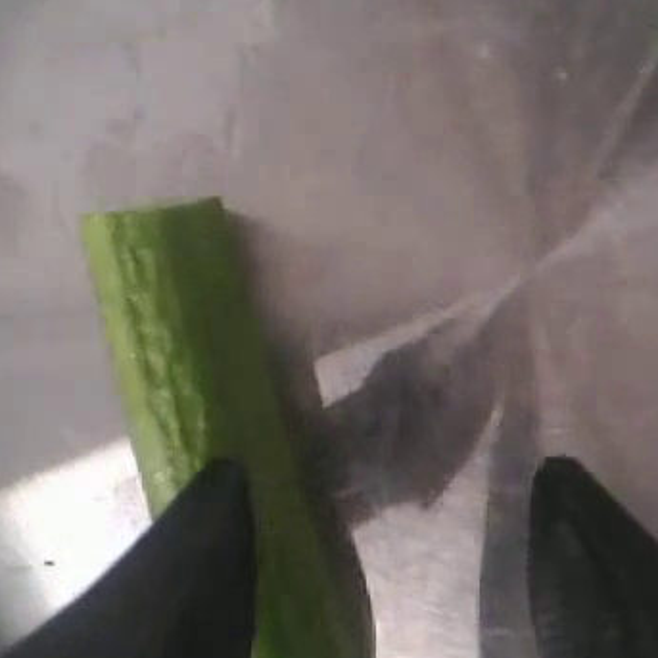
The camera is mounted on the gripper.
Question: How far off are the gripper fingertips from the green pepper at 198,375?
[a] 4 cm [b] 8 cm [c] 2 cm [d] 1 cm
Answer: [a]

